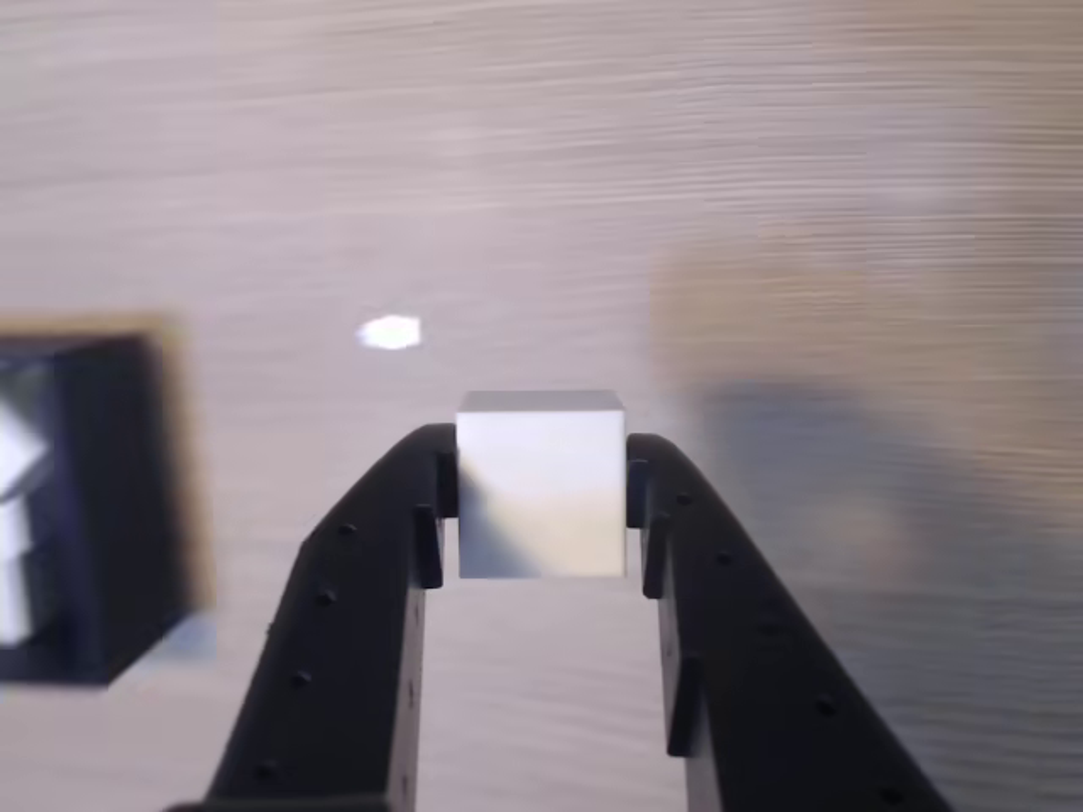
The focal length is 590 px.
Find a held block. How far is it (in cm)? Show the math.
Location: (542, 484)
Edge pixels: (459, 484), (625, 484)
Apparent span = 625 − 459 = 166 px
Physical span ≈ 3.3 cm
Distance from the camera = focal length × physical span / apparent span = 590 × 3.3 / 166 = 11.7 cm
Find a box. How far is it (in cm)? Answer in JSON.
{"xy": [107, 491], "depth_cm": 21.0}
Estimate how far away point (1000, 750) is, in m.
0.20
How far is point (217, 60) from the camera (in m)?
0.21
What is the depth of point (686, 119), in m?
0.20
